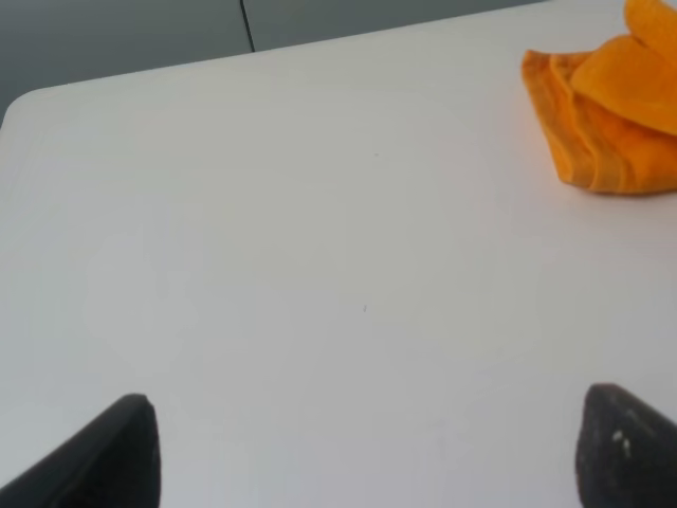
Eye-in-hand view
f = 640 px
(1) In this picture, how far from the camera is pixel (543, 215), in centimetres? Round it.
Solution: Depth: 50 centimetres.
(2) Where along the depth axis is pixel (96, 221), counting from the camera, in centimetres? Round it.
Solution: Pixel (96, 221) sits about 54 centimetres away.
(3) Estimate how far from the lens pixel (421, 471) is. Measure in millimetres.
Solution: Around 381 millimetres.
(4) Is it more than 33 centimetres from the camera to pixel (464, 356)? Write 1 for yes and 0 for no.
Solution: 1
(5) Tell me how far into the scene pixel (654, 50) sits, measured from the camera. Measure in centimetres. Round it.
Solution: Its depth is about 50 centimetres.
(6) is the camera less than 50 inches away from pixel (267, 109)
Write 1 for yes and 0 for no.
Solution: 1
